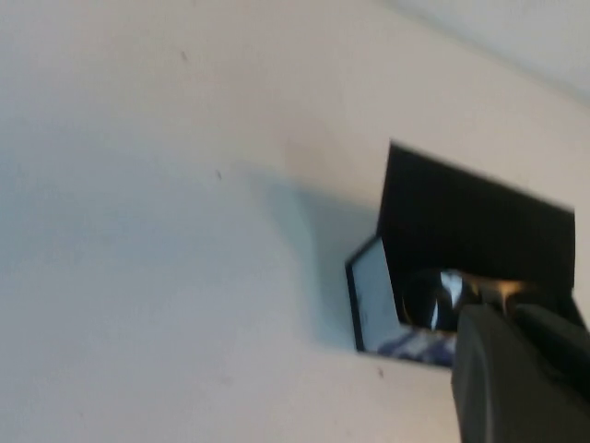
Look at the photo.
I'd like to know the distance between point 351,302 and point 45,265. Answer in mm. 177 mm
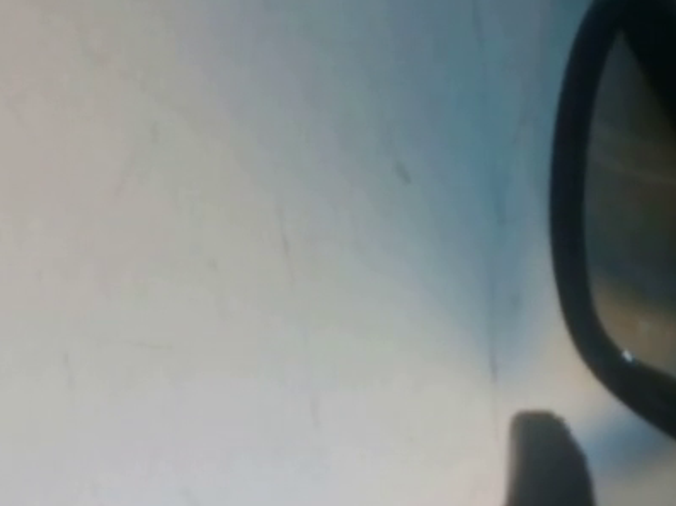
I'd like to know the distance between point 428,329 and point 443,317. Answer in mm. 3 mm
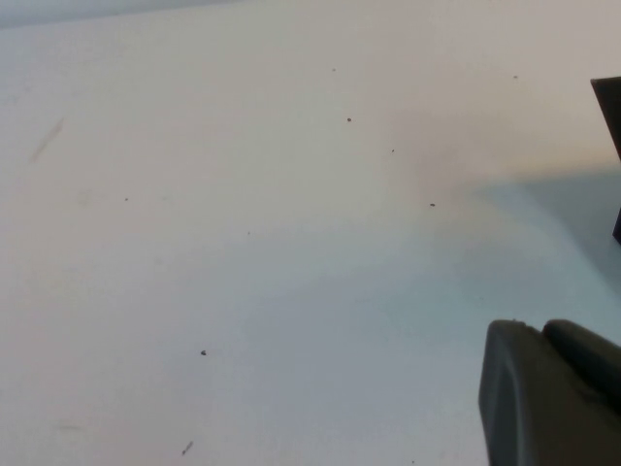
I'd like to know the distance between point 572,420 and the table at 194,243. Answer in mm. 327 mm
